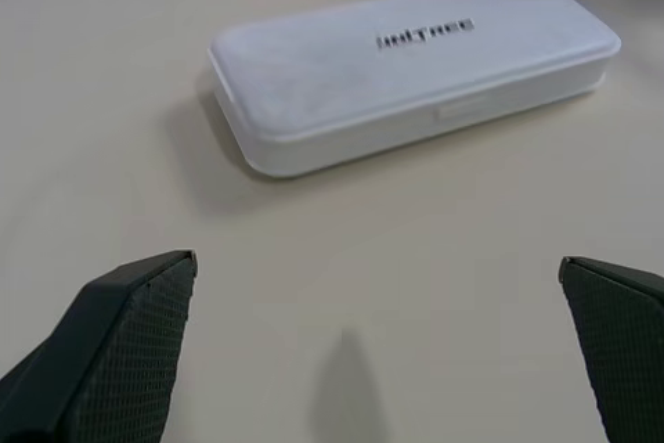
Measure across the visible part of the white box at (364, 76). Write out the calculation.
Actual span ~ 17.4 cm
Opposite edges: (223, 112), (597, 18)
Span in the image = sqrt((597 - 223)**2 + (112 - 18)**2) = 386 px
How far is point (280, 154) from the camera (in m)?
0.20
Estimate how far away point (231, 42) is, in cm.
23.2
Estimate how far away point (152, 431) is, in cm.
8.0
